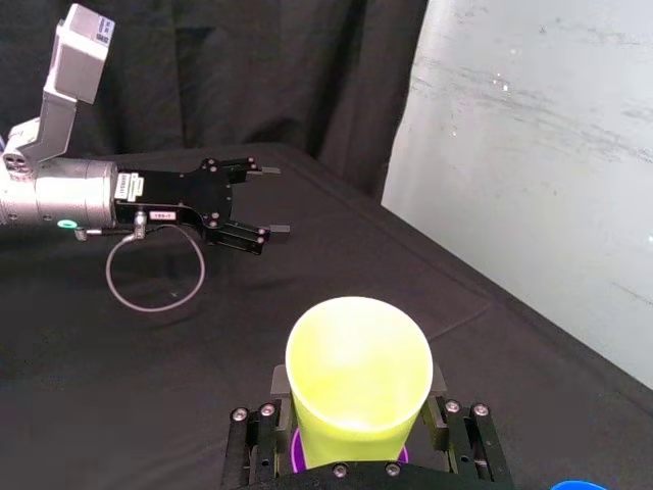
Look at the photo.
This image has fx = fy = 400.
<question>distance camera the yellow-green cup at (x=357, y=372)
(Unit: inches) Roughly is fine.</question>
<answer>Roughly 7 in</answer>
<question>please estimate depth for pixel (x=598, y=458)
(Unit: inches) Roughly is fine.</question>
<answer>Roughly 13 in</answer>
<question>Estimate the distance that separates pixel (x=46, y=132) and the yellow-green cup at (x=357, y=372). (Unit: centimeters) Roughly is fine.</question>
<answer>Roughly 26 cm</answer>
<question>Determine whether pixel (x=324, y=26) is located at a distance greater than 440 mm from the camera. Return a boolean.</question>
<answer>True</answer>
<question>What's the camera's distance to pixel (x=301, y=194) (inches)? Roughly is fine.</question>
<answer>Roughly 26 in</answer>
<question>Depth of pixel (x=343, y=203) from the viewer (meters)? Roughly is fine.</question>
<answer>Roughly 0.65 m</answer>
